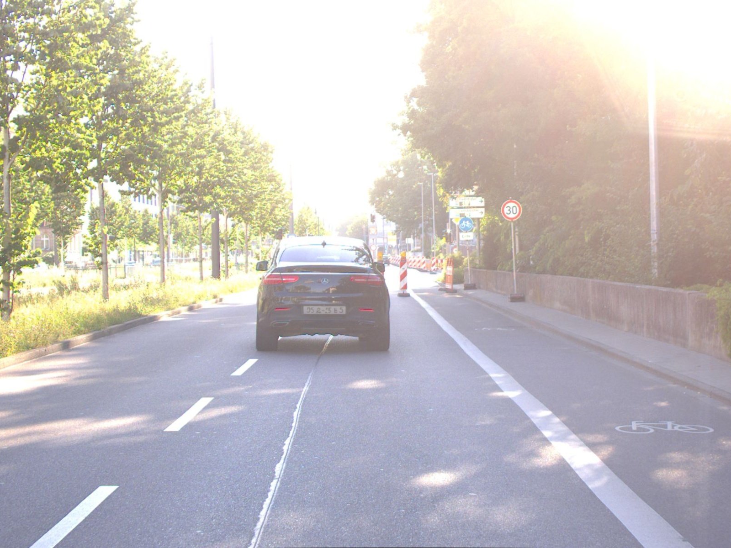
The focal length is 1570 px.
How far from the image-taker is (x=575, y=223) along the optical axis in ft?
148

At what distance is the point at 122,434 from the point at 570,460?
3900mm

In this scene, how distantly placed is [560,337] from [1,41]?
10890mm

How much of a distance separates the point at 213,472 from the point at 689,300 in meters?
13.0

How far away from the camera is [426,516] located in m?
8.97

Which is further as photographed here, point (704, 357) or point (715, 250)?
point (715, 250)

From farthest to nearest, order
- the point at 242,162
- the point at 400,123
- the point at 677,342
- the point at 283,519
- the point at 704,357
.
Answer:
the point at 400,123 > the point at 242,162 > the point at 677,342 > the point at 704,357 > the point at 283,519

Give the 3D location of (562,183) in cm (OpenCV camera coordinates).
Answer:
(517, -236, 4108)

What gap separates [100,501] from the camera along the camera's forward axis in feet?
31.1

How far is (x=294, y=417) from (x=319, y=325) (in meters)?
7.98

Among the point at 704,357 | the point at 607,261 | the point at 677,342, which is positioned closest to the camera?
the point at 704,357

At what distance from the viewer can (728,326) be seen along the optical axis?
19.6 meters

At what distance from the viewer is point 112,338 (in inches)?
1048

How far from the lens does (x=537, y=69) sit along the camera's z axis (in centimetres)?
4585

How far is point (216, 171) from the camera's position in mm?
46366

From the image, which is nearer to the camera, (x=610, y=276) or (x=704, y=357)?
(x=704, y=357)

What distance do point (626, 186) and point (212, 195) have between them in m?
25.1

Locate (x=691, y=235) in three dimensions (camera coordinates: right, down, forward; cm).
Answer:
(589, -69, 2817)

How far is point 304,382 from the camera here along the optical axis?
17.9 metres

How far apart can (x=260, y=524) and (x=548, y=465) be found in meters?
2.93

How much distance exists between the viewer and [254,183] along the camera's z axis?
2596 inches

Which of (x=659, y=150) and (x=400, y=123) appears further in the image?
(x=400, y=123)

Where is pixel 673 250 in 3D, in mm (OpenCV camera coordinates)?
(5419, -402, 27487)
